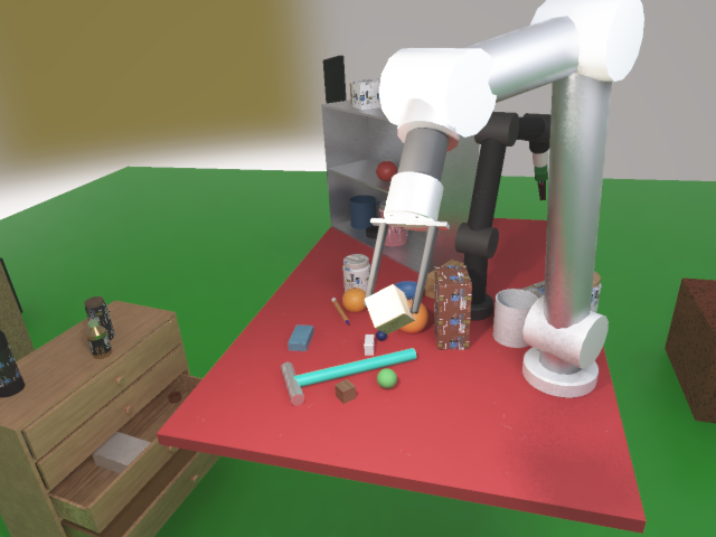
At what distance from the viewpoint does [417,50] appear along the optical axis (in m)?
0.686

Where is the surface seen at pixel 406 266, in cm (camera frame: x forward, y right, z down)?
(153.0, 14.2, -0.5)

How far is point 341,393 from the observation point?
3.297 feet

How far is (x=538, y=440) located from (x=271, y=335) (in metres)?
0.635

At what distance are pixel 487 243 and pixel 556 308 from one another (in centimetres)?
26.2

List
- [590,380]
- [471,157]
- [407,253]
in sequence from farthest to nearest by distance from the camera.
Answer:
[407,253] → [471,157] → [590,380]

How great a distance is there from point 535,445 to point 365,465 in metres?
0.292

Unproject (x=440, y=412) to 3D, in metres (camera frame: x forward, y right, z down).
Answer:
(0.979, 0.153, 0.268)

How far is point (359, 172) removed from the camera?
1.688m

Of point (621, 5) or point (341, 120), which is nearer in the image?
point (621, 5)

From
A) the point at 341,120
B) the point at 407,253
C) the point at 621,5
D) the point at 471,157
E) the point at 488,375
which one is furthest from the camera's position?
the point at 341,120

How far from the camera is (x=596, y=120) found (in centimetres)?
76.0

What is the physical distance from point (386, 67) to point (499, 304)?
0.616 meters

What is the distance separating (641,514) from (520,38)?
2.273 feet

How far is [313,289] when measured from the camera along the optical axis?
1.442m

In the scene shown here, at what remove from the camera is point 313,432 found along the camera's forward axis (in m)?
0.949

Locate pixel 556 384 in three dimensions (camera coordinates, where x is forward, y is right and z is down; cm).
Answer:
(98.5, 37.3, 21.7)

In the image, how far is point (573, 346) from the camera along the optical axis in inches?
37.17

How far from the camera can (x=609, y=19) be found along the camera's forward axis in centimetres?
66.5

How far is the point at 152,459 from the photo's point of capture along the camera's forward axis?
67.98 inches

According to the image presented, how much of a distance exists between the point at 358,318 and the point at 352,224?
1.932 feet

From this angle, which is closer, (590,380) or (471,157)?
(590,380)
